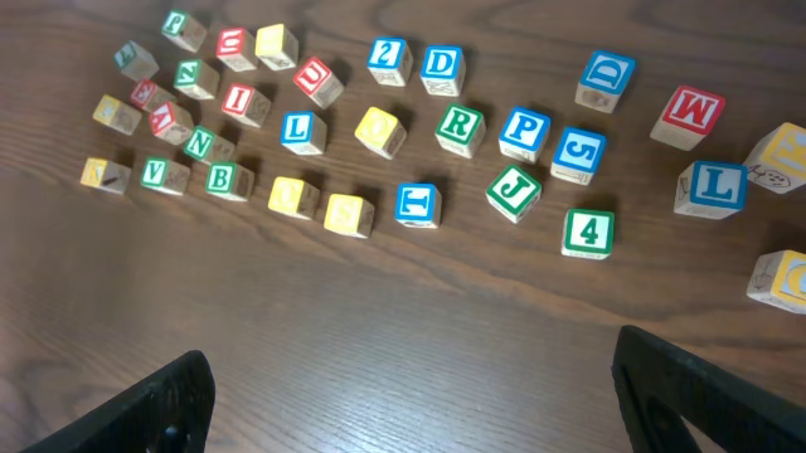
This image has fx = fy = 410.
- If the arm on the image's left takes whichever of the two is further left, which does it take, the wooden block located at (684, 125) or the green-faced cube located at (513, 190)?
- the green-faced cube
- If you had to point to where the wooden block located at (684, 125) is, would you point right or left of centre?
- right
